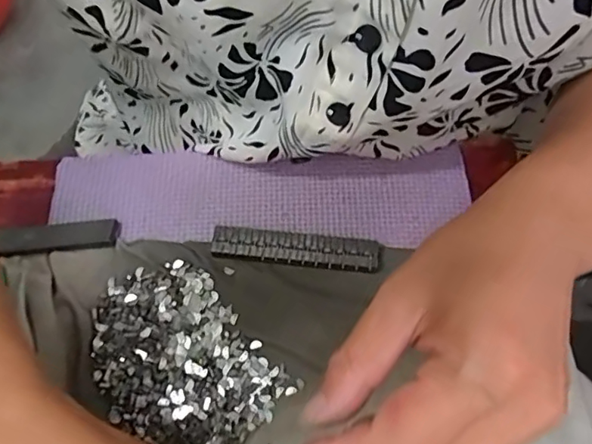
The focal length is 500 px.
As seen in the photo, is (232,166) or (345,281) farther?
(232,166)

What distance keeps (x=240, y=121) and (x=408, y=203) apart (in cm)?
11.9

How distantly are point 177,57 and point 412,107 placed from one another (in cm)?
13.4

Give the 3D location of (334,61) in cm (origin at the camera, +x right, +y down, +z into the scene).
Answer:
(1.8, -7.6, 24.2)

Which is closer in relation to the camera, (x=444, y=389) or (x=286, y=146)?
(x=444, y=389)

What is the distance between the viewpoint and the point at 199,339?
0.281m

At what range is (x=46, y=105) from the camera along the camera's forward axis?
1.077 m

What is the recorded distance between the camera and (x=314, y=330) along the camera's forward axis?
0.286 m

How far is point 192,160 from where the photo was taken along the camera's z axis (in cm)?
33.7

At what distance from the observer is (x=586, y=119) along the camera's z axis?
8.54 inches

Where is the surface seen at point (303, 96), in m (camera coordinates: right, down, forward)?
(0.004, -0.062, 0.255)

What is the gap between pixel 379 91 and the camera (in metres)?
0.238

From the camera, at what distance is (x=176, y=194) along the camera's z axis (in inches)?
12.90

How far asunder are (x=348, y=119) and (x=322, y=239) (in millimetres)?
79

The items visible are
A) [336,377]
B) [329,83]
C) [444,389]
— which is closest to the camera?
[444,389]

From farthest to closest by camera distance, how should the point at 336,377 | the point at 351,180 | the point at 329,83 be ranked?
the point at 351,180, the point at 329,83, the point at 336,377

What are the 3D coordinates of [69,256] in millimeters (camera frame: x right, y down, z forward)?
(-134, 21, 298)

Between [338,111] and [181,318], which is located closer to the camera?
[338,111]

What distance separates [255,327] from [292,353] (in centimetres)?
2.6

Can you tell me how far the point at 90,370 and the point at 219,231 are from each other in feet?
0.346

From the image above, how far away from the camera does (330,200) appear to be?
32.6 cm

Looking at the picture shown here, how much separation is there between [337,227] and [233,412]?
0.127 m

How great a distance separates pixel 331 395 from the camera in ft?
0.564
